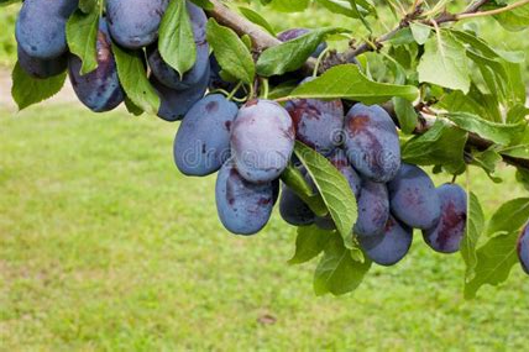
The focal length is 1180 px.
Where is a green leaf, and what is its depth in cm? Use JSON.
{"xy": [351, 87], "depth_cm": 61.0}
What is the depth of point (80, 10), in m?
0.62
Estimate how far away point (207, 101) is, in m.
0.63
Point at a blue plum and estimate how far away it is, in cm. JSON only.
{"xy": [100, 78], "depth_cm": 63.3}
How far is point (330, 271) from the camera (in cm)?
78.0
